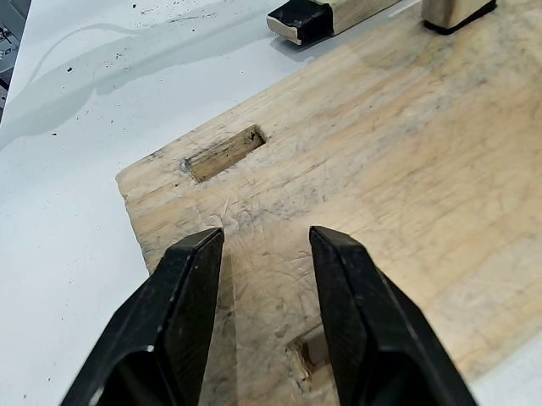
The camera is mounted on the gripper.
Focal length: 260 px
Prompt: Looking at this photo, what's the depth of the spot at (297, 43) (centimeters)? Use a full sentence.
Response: The spot at (297, 43) sits 18.6cm from the camera.

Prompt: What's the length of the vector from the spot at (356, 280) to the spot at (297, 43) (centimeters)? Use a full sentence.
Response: The distance from the spot at (356, 280) to the spot at (297, 43) is 18.7cm.

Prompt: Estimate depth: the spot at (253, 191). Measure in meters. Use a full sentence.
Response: The distance from the camera to the spot at (253, 191) is 0.116m.

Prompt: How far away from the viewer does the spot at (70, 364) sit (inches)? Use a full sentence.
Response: From where the picture was taken, the spot at (70, 364) is about 4.7in away.

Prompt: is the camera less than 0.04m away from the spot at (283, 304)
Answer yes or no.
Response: No.

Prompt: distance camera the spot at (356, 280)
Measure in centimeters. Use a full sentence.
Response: The range from the camera to the spot at (356, 280) is 6.4cm.

